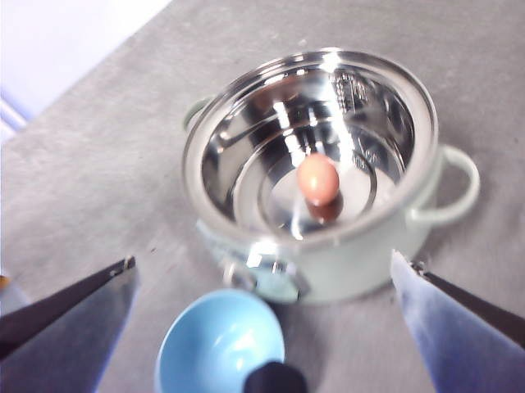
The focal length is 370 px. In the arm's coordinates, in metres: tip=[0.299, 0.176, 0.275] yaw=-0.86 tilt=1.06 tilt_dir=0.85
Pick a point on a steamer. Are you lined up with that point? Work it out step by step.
Steamer: pixel (329, 254)
Spot straight below the gripper: below the image
Gap right in the image ≈ 0.016 m
Gap up in the image ≈ 0.077 m
Image right, in the arm's axes = (cos(yaw), sin(yaw)) = (cos(-0.86), sin(-0.86)) = (0.652, -0.758)
Image up, in the arm's axes = (-sin(yaw), cos(yaw)) = (0.758, 0.652)
Move = gap right × image right + gap up × image up = 0.016 × (0.652, -0.758) + 0.077 × (0.758, 0.652) = (0.069, 0.038) m
New position = tip + move = (0.299, 0.176) + (0.069, 0.038) = (0.368, 0.214) m
Distance to move = √(0.069² + 0.038²) = 0.079 m
Lined up (within 0.02 m)? 0.079 ≥ 0.02, so no
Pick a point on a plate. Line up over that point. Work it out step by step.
Plate: pixel (217, 343)
Spot straight below the gripper: below the image
Gap right in the image ≈ -0.111 m
Gap up in the image ≈ 0.053 m
Image right, in the arm's axes = (cos(yaw), sin(yaw)) = (cos(-0.86), sin(-0.86)) = (0.652, -0.758)
Image up, in the arm's axes = (-sin(yaw), cos(yaw)) = (0.758, 0.652)
Move = gap right × image right + gap up × image up = -0.111 × (0.652, -0.758) + 0.053 × (0.758, 0.652) = (-0.032, 0.119) m
New position = tip + move = (0.299, 0.176) + (-0.032, 0.119) = (0.267, 0.295) m
Distance to move = √((-0.032)² + 0.119²) = 0.123 m
Lined up before moving (within 0.02 m)? 0.123 ≥ 0.02, so no
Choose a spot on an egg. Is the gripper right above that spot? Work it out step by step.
Egg: pixel (317, 180)
Spot straight below the gripper: below the image
Gap right in the image ≈ 0.012 m
Gap up in the image ≈ 0.177 m
Image right, in the arm's axes = (cos(yaw), sin(yaw)) = (cos(-0.86), sin(-0.86)) = (0.652, -0.758)
Image up, in the arm's axes = (-sin(yaw), cos(yaw)) = (0.758, 0.652)
Move = gap right × image right + gap up × image up = 0.012 × (0.652, -0.758) + 0.177 × (0.758, 0.652) = (0.142, 0.106) m
New position = tip + move = (0.299, 0.176) + (0.142, 0.106) = (0.441, 0.282) m
Distance to move = √(0.142² + 0.106²) = 0.177 m
Lined up (within 0.02 m)? 0.177 ≥ 0.02, so no
